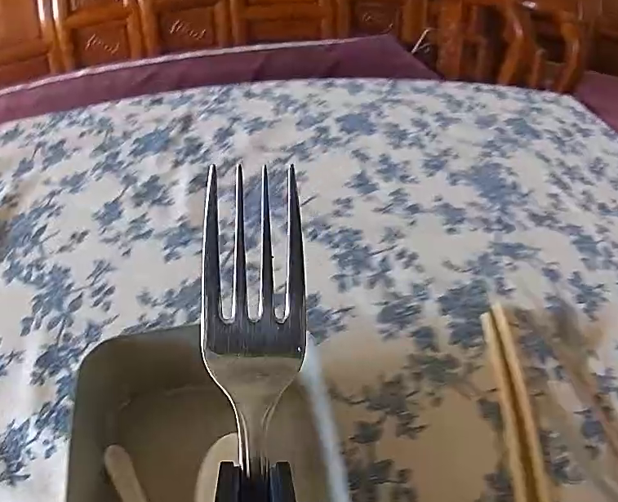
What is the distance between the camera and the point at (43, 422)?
26 cm.

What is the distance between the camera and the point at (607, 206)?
49 cm.

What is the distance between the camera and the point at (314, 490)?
24 cm.

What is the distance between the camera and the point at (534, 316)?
35 cm.

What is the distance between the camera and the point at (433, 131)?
58 cm.

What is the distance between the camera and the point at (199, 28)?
119 cm.

